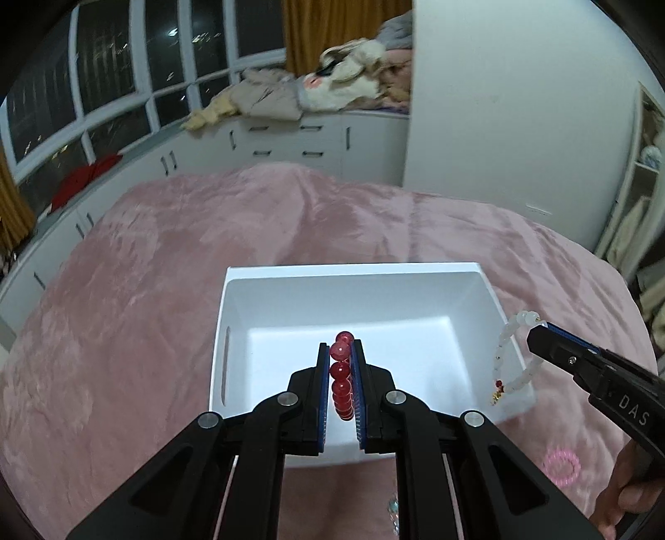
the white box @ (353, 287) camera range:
11 in
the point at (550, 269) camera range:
15 in
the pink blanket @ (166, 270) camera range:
13 in
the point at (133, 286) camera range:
15 in
